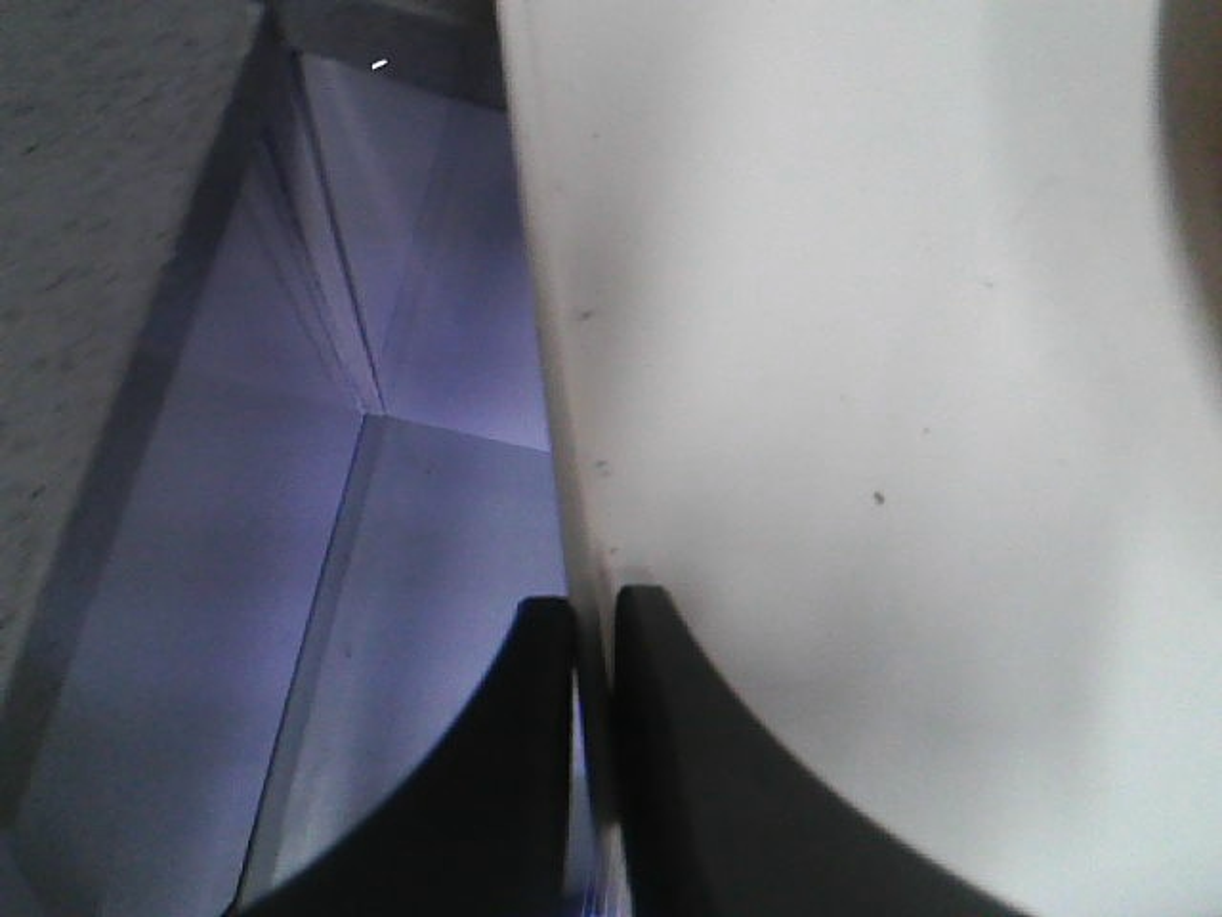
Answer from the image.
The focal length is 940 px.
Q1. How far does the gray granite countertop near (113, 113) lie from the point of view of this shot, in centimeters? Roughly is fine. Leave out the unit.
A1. 28

